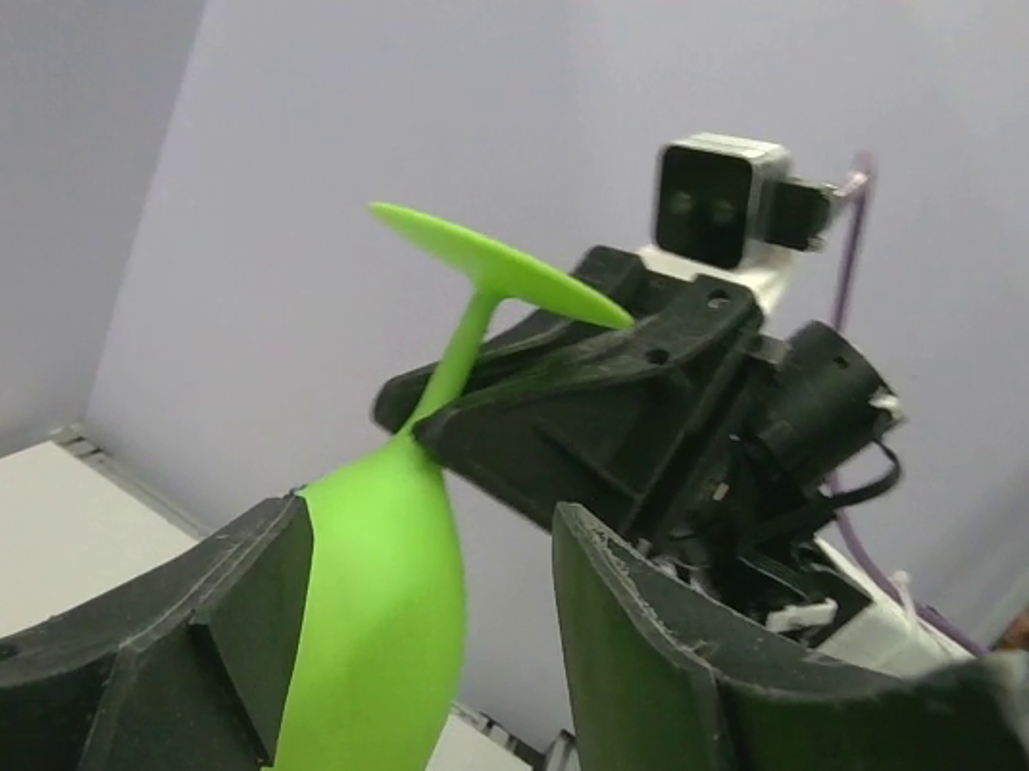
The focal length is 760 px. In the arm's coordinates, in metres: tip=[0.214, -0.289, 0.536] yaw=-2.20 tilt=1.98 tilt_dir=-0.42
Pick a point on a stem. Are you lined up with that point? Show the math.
Stem: at (447, 383)
Going straight down, the gripper lands at: (322, 707)
Gap right in the image ≈ 0.001 m
Gap up in the image ≈ 0.061 m
Image right, in the arm's axes = (cos(yaw), sin(yaw)) = (cos(-2.20), sin(-2.20)) = (-0.589, -0.808)
Image up, in the arm's axes = (-sin(yaw), cos(yaw)) = (0.808, -0.589)
Move = gap right × image right + gap up × image up = 0.001 × (-0.589, -0.808) + 0.061 × (0.808, -0.589) = (0.049, -0.037) m
Goal = tip + move = (0.214, -0.289) + (0.049, -0.037) = (0.263, -0.326) m
Length of the move = √(0.049² + (-0.037)²) = 0.061 m
Lined up (within 0.02 m)? 0.061 ≥ 0.02, so no
